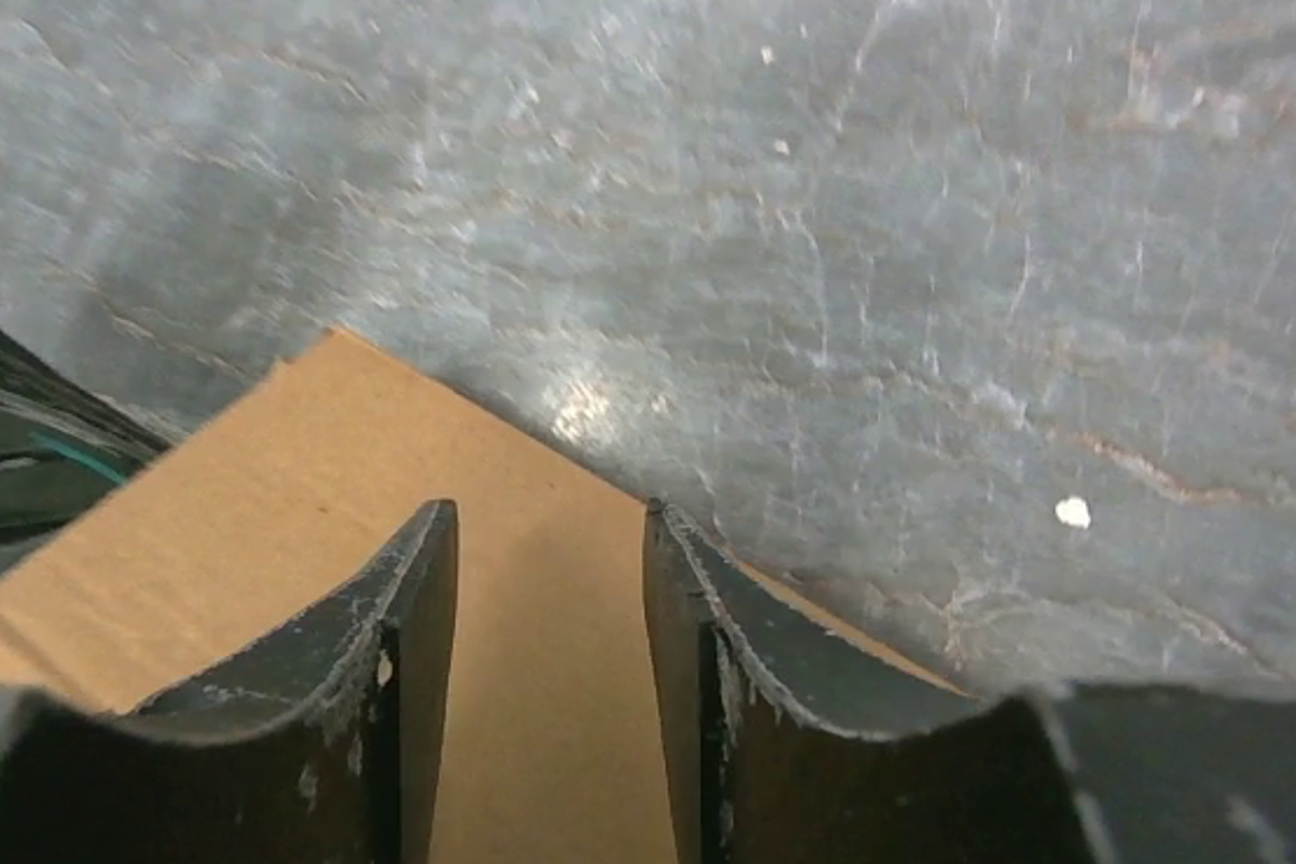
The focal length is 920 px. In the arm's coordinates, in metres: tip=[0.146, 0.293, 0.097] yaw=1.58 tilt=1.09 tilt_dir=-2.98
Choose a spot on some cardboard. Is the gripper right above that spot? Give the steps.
Cardboard: pixel (552, 855)
Where the gripper would land: (596, 537)
Offset right in the image ≈ -0.001 m
Offset up in the image ≈ -0.052 m
Image right, in the arm's axes = (cos(yaw), sin(yaw)) = (cos(1.58), sin(1.58)) = (-0.009, 1.000)
Image up, in the arm's axes = (-sin(yaw), cos(yaw)) = (-1.000, -0.009)
Move = offset right × image right + offset up × image up = -0.001 × (-0.009, 1.000) + (-0.052) × (-1.000, -0.009) = (0.052, -0.001) m
Target = tip + move = (0.146, 0.293) + (0.052, -0.001) = (0.198, 0.292) m
Distance to move = √(0.052² + (-0.001)²) = 0.052 m
Lined up (within 0.02 m)? 0.052 ≥ 0.02, so no
